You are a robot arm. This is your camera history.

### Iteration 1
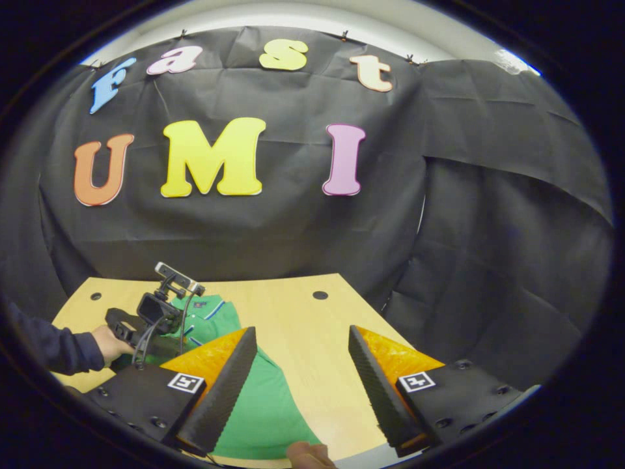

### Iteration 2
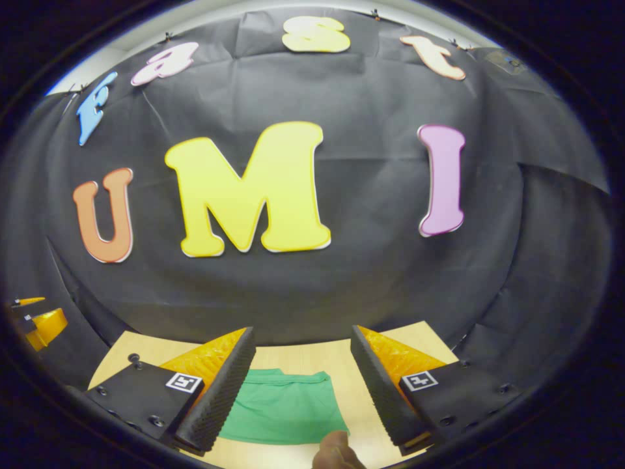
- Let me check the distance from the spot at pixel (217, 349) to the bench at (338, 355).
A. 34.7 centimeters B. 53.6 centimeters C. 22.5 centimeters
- B
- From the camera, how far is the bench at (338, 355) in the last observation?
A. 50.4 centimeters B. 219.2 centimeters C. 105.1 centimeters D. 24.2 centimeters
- A
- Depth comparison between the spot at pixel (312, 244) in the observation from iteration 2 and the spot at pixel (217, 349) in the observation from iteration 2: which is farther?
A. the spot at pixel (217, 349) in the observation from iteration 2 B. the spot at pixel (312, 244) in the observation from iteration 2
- B
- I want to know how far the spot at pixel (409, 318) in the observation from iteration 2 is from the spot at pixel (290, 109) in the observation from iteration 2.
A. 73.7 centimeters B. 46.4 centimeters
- A
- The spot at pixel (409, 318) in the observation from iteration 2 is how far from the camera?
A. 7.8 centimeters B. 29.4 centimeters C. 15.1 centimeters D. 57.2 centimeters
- D
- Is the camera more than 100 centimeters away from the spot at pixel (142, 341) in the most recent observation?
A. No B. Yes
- A
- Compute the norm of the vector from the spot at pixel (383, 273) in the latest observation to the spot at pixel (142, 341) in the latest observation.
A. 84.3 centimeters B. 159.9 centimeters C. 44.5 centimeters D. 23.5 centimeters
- A
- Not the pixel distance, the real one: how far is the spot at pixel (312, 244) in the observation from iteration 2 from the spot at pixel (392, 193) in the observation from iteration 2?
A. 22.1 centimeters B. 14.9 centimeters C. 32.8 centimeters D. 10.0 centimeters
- A
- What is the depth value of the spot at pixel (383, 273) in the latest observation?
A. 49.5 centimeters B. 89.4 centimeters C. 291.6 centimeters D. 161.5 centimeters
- A
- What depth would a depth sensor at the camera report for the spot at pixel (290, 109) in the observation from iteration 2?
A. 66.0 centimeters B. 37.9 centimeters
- B
